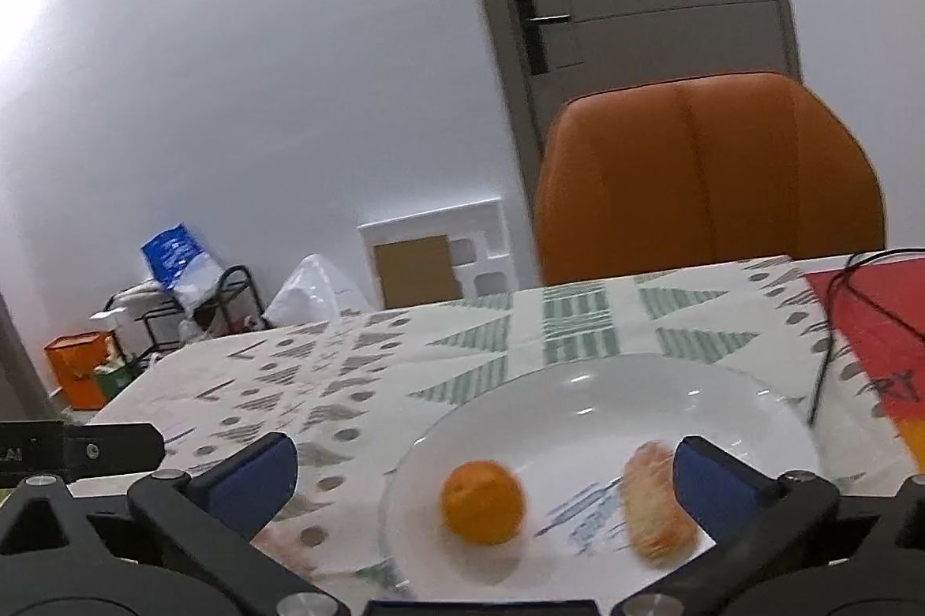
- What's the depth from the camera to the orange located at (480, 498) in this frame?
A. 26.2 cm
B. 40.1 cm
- A
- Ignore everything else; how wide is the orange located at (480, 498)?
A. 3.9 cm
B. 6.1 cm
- A
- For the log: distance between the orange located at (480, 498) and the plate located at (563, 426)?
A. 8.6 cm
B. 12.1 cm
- A
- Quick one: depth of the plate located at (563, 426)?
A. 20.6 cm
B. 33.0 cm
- B
